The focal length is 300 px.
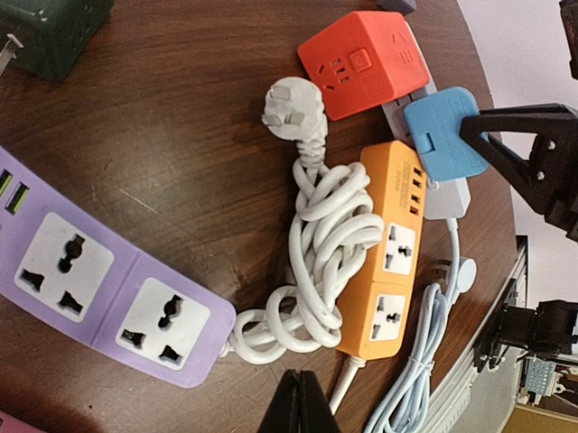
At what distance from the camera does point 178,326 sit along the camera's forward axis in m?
0.121

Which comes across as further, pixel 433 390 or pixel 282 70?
pixel 433 390

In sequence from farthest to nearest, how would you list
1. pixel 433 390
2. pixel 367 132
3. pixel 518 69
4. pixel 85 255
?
pixel 518 69 > pixel 433 390 > pixel 367 132 > pixel 85 255

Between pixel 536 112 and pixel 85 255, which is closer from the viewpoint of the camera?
pixel 85 255

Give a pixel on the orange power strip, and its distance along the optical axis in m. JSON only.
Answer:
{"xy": [390, 262], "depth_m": 0.202}

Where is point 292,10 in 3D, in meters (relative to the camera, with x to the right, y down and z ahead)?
(-0.003, -0.162, 0.190)

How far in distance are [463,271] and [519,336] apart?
9.87 inches

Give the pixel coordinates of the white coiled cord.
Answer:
(316,270)

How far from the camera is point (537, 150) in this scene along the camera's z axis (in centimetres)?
15.7

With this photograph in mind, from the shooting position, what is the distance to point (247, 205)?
0.174 meters

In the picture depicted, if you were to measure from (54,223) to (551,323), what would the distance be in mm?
544

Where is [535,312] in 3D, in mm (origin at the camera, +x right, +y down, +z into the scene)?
(381, 140, 369)

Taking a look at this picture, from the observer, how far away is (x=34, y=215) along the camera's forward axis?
0.087 m

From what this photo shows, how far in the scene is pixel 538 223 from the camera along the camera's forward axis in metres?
0.489

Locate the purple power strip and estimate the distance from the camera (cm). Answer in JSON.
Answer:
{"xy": [98, 288], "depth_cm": 10.2}

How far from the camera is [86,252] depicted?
99 mm

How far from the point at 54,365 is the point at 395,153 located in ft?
0.814

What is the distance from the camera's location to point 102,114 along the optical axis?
0.125m

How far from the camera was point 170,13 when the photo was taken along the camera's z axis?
0.141 metres

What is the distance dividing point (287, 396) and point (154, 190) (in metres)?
0.118
